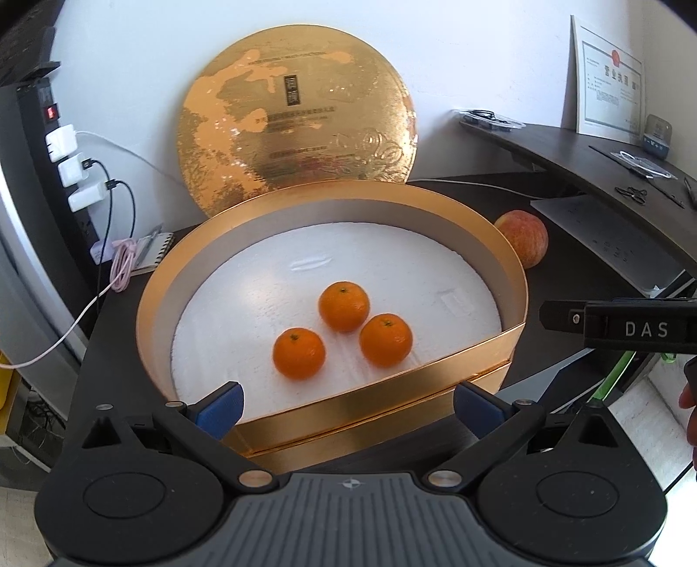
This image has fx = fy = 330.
Along the camera's viewing axis, the point at <342, 216> is forty-five centimetres out.
Between the point at <235, 276> and the point at <148, 127>, the distance is thirty-three centimetres.
Out of the point at <235, 276> and the point at <407, 159>, the one further from the camera is the point at <407, 159>.
